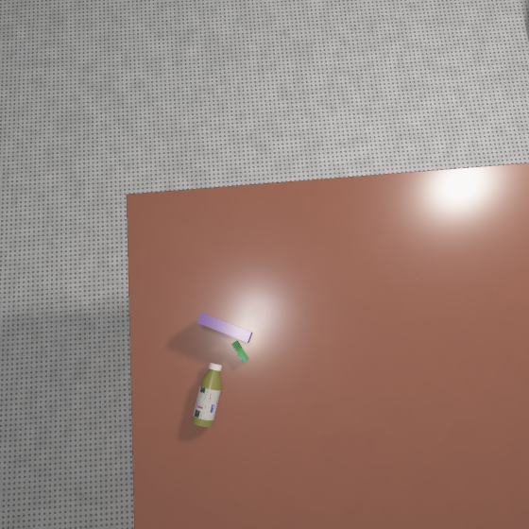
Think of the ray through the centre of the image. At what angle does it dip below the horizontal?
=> About 79 degrees
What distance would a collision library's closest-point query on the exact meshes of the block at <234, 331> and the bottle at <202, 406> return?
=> About 7cm
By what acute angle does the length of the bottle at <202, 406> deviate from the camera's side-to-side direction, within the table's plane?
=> About 77 degrees
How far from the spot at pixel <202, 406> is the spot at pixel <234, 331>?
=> About 19cm
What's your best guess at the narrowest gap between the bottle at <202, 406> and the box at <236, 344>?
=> About 4cm
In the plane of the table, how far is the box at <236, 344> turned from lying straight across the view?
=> About 58 degrees
